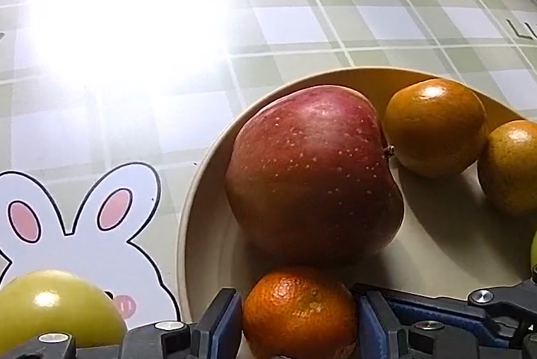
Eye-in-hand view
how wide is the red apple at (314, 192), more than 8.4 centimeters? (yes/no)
No
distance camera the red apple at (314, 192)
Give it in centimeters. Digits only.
16.1
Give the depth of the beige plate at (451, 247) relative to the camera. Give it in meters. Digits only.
0.219
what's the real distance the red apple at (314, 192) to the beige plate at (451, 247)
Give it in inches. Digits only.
3.5
